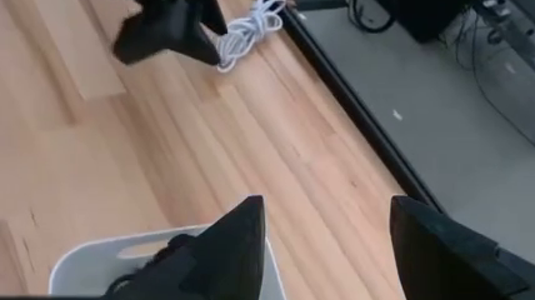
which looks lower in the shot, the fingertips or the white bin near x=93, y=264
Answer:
In the shot, the white bin near x=93, y=264 appears lower than the fingertips.
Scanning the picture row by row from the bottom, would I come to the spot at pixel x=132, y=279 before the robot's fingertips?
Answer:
Yes.
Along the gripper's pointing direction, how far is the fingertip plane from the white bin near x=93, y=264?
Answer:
Something like 4.3 in.
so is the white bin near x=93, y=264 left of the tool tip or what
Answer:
Yes.
